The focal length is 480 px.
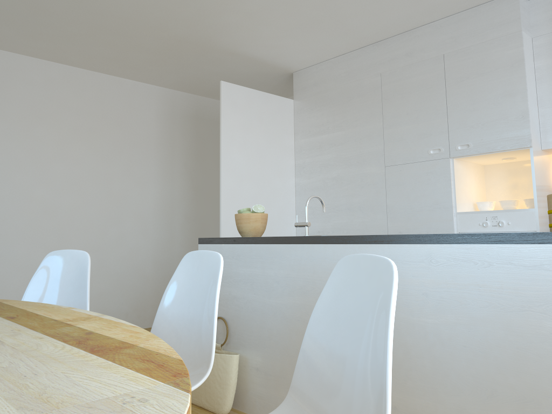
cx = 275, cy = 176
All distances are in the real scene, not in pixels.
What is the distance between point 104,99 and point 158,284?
2086 millimetres

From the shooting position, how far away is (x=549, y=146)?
3.43 m

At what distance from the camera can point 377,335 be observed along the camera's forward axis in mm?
1052

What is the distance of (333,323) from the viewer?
4.04 ft

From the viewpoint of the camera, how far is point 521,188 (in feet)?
12.8

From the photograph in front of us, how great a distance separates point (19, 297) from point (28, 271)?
24 cm

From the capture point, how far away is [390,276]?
3.51ft

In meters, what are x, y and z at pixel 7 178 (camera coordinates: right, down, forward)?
(-2.44, 0.01, 4.34)

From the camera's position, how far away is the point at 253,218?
284 cm

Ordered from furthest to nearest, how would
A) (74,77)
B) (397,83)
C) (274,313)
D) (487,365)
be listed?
(74,77)
(397,83)
(274,313)
(487,365)

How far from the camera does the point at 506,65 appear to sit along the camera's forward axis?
11.5 feet

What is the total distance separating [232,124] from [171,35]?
3.10ft

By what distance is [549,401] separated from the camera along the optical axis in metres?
1.54

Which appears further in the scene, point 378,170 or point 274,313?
point 378,170

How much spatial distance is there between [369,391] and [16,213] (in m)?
4.22

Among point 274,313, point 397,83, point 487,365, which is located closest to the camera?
point 487,365

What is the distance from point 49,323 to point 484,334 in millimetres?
1429

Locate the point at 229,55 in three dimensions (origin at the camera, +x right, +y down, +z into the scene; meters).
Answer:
(-0.45, -1.18, 4.63)

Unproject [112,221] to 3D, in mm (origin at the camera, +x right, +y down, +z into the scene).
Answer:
(-1708, 463, 4980)

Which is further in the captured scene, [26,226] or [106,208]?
[106,208]

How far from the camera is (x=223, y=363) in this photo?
101 inches

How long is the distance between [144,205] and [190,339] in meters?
3.73
